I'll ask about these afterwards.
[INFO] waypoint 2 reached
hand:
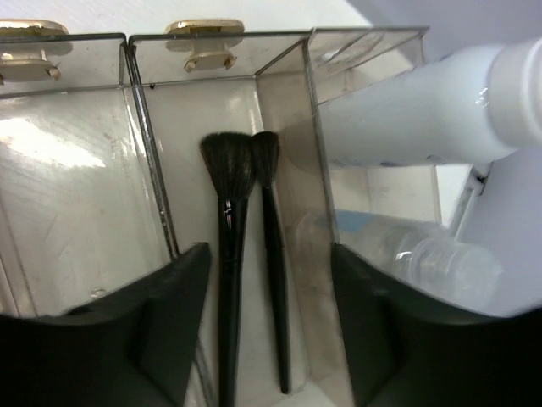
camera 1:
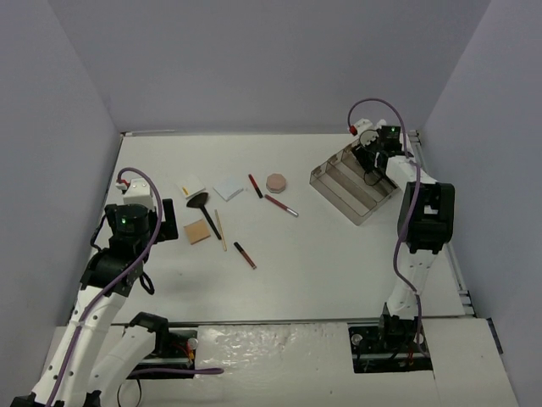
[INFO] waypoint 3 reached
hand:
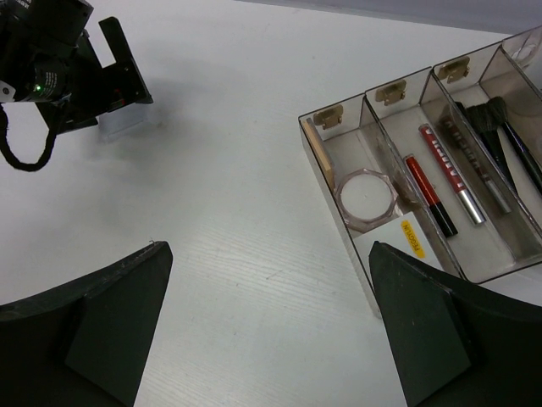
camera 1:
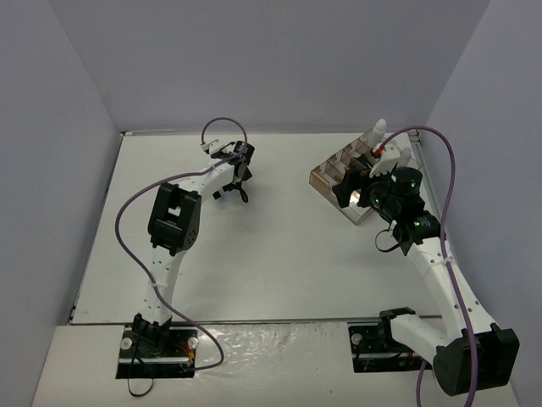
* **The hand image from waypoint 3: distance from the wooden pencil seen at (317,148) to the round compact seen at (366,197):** 7.5 cm
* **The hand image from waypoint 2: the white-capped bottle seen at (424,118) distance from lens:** 12.6 cm
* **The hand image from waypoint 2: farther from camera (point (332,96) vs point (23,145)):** point (332,96)
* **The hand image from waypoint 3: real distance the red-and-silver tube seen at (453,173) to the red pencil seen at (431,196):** 3.6 cm
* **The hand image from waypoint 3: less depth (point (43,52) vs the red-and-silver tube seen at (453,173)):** point (43,52)
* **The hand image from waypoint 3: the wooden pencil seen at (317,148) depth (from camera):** 35.1 cm
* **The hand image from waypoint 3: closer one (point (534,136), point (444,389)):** point (444,389)
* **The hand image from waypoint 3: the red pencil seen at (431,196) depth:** 36.7 cm
